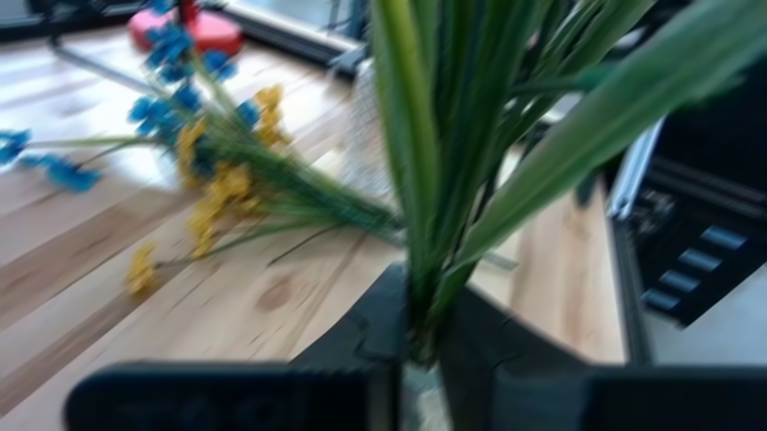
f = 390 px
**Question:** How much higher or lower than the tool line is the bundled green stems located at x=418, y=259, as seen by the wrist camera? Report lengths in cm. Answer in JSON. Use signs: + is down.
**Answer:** {"down_cm": -1.5}

